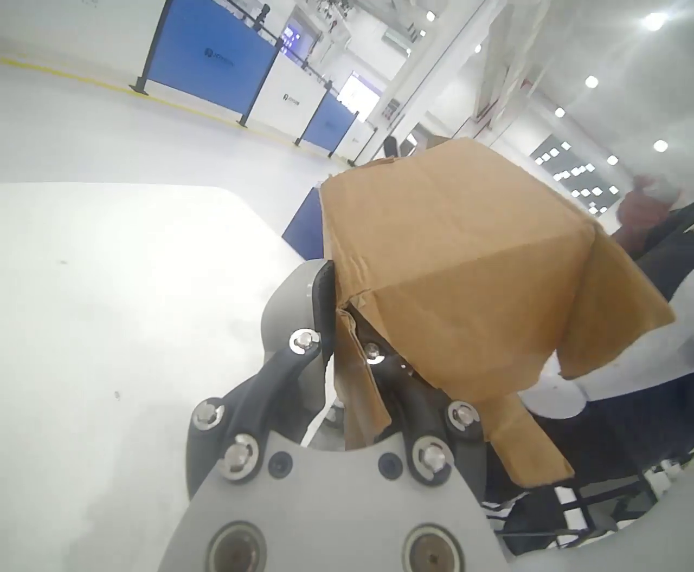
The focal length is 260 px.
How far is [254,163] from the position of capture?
118.73 inches

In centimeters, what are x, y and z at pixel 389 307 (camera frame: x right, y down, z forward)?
(1.9, 0.8, 9.4)

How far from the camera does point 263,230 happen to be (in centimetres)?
71.3

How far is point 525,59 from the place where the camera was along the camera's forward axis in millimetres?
4875

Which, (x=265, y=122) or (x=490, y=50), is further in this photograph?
(x=490, y=50)

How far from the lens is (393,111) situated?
211.05 inches

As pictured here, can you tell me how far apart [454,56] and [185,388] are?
21.379ft

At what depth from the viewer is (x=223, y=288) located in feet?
1.57

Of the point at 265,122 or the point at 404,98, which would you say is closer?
the point at 265,122

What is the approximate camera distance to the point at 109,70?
216.8 centimetres

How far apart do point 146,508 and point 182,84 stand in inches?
149.81

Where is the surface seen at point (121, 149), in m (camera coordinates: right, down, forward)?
(-1.524, -0.964, 1.731)

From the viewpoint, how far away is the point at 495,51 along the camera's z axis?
4971mm

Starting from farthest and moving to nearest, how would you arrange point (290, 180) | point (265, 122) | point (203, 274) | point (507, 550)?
point (265, 122) > point (290, 180) > point (507, 550) > point (203, 274)

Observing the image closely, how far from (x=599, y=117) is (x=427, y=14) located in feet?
12.58

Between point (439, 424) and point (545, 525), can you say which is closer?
point (439, 424)

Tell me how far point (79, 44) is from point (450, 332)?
3499 millimetres

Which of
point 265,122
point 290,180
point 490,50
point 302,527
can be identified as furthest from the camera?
point 490,50

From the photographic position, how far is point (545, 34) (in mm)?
4260

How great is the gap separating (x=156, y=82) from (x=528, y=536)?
4.60 meters

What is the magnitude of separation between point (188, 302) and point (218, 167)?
8.102 ft

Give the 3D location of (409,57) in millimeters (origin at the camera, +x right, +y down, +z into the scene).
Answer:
(1417, -4467, 4830)

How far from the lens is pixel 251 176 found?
271.0cm
